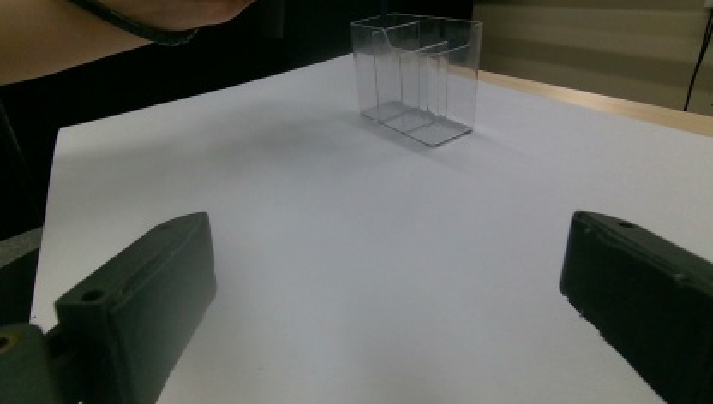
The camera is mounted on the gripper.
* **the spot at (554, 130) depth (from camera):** 35 cm
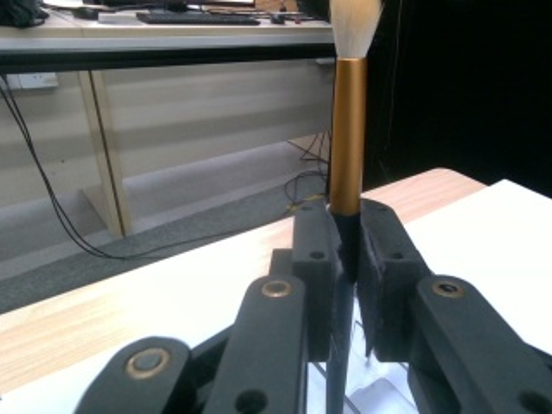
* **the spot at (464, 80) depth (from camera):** 113 cm
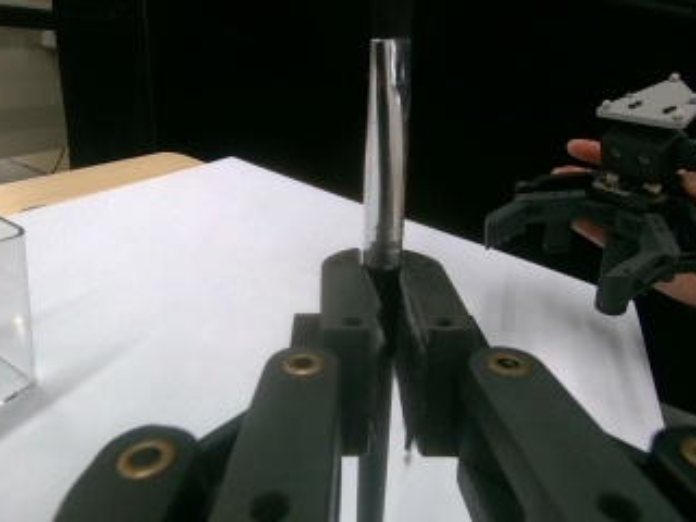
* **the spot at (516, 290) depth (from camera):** 45 cm
